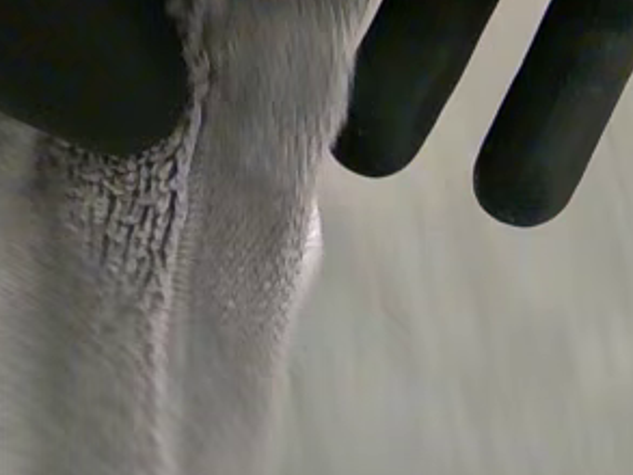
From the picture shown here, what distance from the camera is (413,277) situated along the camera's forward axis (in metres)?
0.657

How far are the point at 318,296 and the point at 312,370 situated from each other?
6.9 centimetres

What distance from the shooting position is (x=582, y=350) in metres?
0.649

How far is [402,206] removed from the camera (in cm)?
63.7

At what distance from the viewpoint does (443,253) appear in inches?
25.36

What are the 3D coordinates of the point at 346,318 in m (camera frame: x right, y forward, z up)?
(0.023, 0.685, -0.064)

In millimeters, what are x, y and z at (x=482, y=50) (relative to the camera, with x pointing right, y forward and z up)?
(112, 578, 126)

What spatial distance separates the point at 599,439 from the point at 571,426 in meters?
0.023

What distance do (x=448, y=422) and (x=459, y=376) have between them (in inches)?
1.75

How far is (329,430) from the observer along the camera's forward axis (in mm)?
733

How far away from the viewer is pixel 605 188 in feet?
1.960

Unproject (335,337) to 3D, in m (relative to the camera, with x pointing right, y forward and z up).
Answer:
(0.015, 0.695, -0.081)

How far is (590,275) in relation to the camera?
62.5cm

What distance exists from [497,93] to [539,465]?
30.5 centimetres

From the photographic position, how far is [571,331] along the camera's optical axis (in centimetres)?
64.5

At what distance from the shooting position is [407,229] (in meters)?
0.643
